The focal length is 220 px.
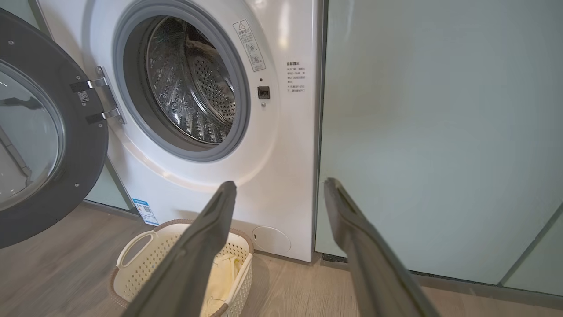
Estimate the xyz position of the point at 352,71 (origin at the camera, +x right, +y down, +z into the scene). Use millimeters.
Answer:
(110, -130, 323)

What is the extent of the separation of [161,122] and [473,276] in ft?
2.716

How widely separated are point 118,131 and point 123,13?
287 mm

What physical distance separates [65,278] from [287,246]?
0.680 m

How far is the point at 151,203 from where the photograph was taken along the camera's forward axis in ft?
2.221

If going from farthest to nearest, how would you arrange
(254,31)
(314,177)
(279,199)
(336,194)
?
(279,199) > (314,177) > (254,31) > (336,194)

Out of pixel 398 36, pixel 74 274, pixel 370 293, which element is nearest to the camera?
pixel 370 293

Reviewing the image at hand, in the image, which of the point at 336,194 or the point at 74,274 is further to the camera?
the point at 74,274

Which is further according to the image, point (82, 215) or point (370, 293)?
point (82, 215)

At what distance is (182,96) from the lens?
1.944ft

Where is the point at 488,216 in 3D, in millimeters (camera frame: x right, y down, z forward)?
(383, 108, 376)

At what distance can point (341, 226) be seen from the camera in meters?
0.083

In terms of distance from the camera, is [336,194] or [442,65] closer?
[336,194]

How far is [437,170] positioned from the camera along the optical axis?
1.183ft

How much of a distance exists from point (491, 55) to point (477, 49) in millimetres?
20

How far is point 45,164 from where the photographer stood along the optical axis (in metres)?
0.435

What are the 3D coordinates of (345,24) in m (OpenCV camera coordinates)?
(0.093, -0.185, 0.296)

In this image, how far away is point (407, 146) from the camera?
1.165ft

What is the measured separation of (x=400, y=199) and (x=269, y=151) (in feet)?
0.883

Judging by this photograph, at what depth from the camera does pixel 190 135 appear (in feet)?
1.889

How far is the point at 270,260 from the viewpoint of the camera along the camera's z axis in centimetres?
63.1

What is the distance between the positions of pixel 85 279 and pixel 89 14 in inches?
27.77

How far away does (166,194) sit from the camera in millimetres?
625
